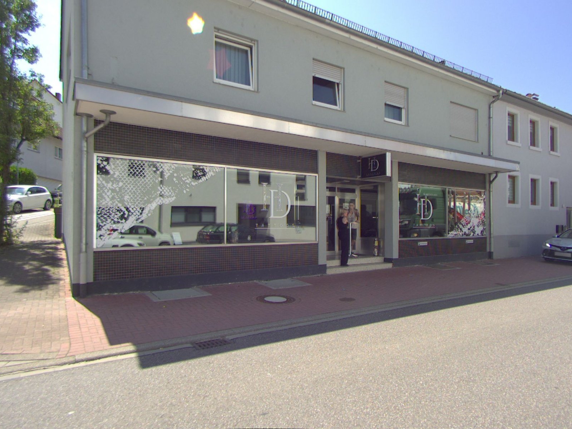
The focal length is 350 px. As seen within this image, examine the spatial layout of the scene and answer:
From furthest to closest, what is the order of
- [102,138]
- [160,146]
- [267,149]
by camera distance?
1. [267,149]
2. [160,146]
3. [102,138]

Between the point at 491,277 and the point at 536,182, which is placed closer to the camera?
the point at 491,277

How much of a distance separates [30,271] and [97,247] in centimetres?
216

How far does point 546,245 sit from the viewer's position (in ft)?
48.0

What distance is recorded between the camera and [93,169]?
668cm

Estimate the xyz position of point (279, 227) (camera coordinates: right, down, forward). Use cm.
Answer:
(-20, 34, 932)

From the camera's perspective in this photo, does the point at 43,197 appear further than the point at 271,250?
Yes

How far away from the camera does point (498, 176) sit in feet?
51.5

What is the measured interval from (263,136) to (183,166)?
203 cm

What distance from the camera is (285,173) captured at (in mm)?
9511

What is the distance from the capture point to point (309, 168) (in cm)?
988

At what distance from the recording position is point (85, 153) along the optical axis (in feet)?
21.8

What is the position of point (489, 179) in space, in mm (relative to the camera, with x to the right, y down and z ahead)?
(8460, -1413, 15155)

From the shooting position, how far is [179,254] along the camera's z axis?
25.3ft

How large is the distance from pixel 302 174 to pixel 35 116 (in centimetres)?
914

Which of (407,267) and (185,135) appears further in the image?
(407,267)

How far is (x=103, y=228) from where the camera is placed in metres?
6.80

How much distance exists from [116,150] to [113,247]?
1.89 meters

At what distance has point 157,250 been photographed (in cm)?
745

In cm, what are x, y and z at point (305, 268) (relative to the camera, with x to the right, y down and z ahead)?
(51, 141, 962)

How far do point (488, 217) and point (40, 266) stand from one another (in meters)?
15.8

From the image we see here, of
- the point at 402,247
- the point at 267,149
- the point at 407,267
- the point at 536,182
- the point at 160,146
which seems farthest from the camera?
the point at 536,182

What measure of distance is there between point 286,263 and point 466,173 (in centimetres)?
919
